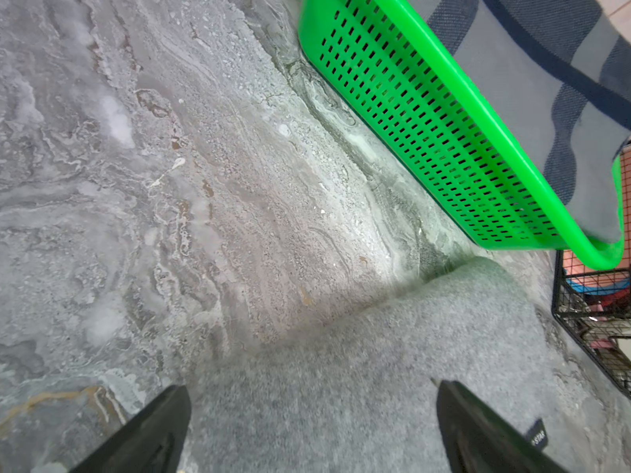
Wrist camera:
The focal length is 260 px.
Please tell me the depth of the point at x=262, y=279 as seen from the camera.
Roughly 0.180 metres.
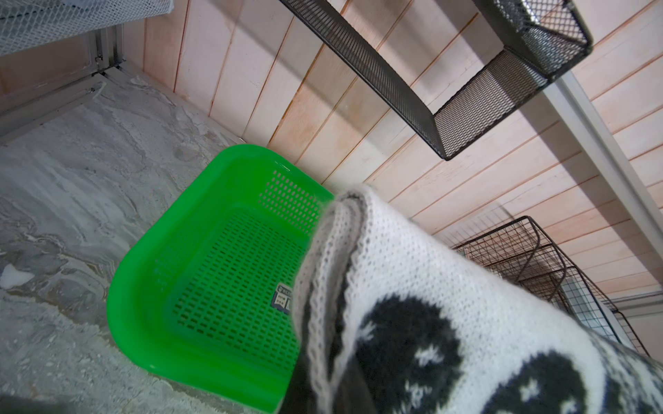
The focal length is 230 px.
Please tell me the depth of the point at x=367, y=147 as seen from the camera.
Roughly 0.436 metres.
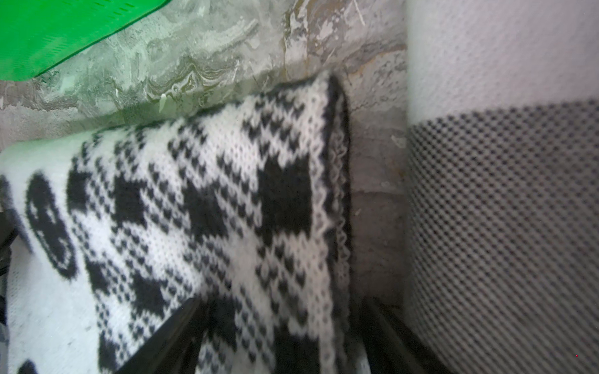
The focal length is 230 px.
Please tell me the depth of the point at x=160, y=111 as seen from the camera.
Roughly 0.161 metres.
